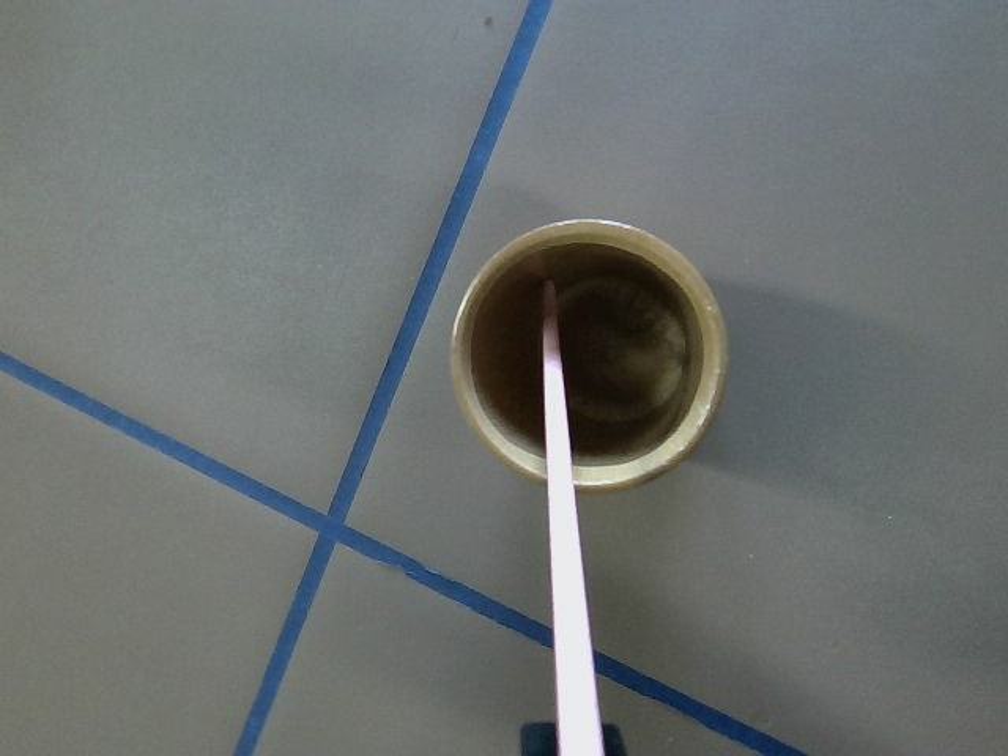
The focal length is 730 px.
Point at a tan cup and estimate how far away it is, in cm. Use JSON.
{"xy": [641, 326], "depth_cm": 33.5}
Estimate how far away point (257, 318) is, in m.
0.378
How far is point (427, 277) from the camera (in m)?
0.361
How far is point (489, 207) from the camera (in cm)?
35.3
